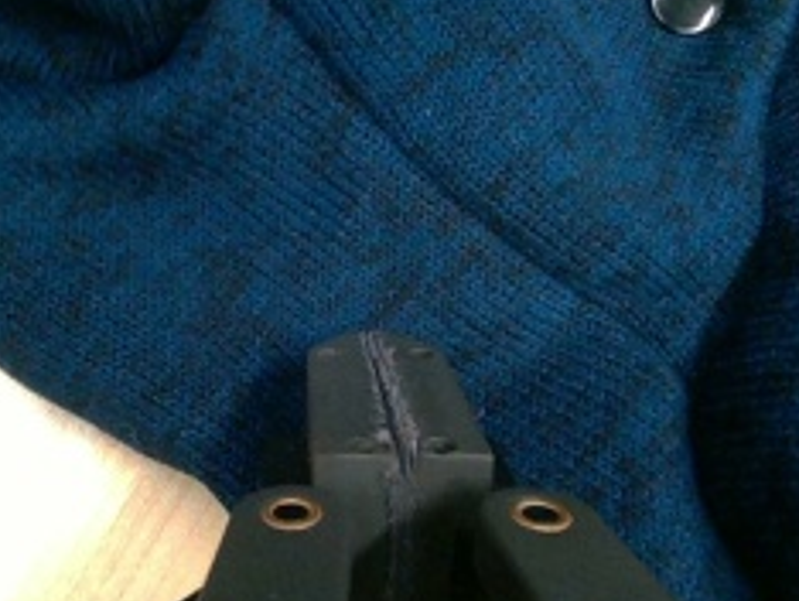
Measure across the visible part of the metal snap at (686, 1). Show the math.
Physical size ≈ 1.4 cm
Edges: (650, 1), (725, 1)
Apparent size = 725 − 650 = 75 px
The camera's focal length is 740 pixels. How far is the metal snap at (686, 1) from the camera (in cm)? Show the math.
Distance from the camera = focal length × physical size ÷ apparent size = 740 × 1.4 ÷ 75 = 13.8 cm
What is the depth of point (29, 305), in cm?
11.6
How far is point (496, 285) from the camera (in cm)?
12.3
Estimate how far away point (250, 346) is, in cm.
11.3
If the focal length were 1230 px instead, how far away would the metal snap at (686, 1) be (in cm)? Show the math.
Distance from the camera = focal length × physical size ÷ apparent size = 1230 × 1.4 ÷ 75 = 23.0 cm
